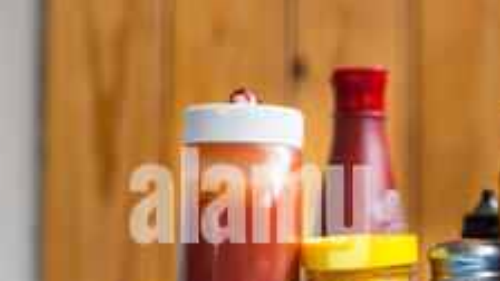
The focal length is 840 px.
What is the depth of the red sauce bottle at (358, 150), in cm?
73.5
